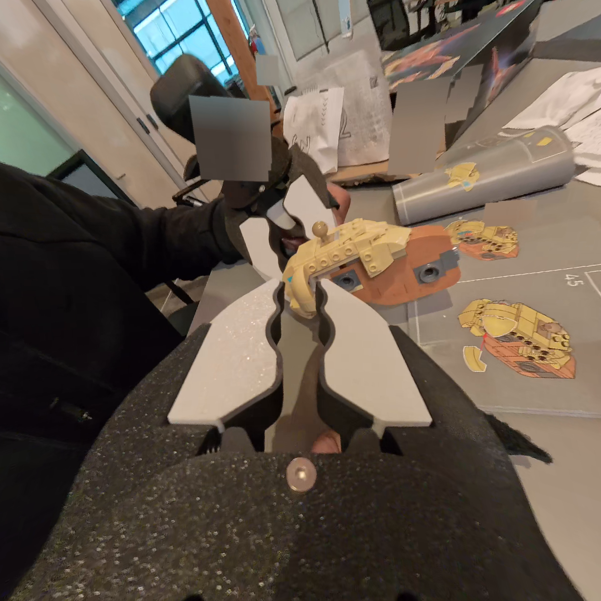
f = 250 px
From the viewpoint of this photo, the spot at pixel (337, 457) is 5 centimeters away.
The range from the camera to the spot at pixel (359, 15) is 429 centimeters.
The Euclidean distance from the spot at pixel (10, 399) to the spot at pixel (347, 404) measures 26 centimeters.
